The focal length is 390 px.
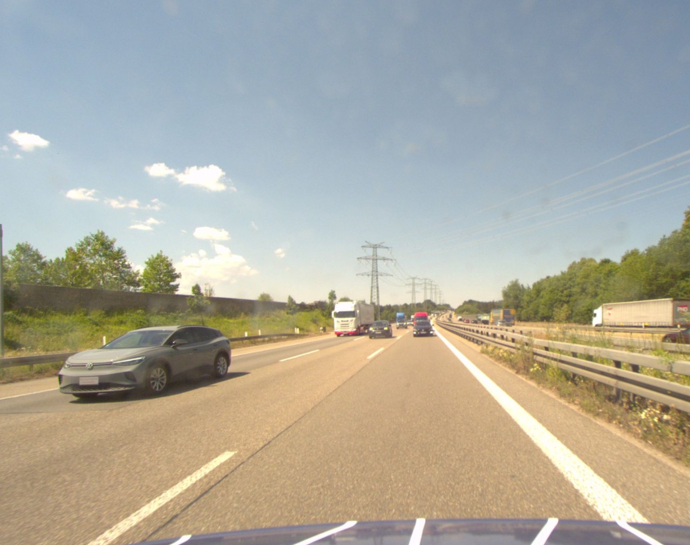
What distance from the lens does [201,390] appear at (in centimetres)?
1087

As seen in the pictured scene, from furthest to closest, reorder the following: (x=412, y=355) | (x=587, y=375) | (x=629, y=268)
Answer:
(x=629, y=268)
(x=412, y=355)
(x=587, y=375)

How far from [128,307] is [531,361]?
147ft

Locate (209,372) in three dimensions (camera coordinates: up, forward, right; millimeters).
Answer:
(-2925, 11784, -3696)

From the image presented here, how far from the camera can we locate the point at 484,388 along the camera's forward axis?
8439 millimetres

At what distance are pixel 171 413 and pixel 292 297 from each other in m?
62.9

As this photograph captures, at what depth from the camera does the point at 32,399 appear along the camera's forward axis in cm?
1128

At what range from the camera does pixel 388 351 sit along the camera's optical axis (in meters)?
20.0

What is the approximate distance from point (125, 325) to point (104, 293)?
3958mm

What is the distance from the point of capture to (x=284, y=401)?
8.62m

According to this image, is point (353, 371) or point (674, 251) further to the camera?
point (674, 251)

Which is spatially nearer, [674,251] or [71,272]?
[71,272]

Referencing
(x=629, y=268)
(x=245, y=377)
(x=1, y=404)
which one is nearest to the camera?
(x=1, y=404)

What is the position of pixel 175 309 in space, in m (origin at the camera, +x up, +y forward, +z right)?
(-4.72, 50.69, -19.12)

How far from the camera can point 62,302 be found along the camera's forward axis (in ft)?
131

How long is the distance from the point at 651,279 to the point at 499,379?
190 ft

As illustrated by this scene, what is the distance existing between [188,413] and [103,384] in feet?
7.82

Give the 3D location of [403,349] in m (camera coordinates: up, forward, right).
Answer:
(-4.31, 21.24, 3.37)

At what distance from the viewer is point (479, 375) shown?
34.6ft

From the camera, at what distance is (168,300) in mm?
50383

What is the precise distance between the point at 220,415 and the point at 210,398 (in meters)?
2.20

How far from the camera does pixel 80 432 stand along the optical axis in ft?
23.5

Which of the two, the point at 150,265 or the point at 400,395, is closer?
the point at 400,395
